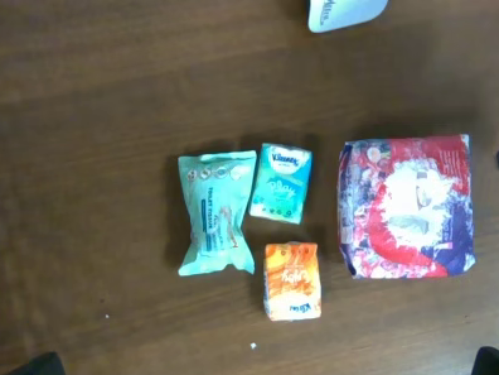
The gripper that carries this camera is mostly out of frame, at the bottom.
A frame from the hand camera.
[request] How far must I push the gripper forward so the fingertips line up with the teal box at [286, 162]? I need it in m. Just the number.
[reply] 0.33
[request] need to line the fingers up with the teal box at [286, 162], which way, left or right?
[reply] right
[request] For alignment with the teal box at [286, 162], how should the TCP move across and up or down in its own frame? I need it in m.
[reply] right by 0.01, down by 0.05
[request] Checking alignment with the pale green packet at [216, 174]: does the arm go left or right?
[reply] left
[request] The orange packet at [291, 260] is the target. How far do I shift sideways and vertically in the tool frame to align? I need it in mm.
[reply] right by 19, down by 136
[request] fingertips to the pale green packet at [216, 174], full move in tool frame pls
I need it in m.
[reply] left by 0.05, down by 0.06, forward by 0.31
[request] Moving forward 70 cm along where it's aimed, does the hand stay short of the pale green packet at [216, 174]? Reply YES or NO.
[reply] NO
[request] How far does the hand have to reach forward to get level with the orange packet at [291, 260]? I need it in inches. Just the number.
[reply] 11
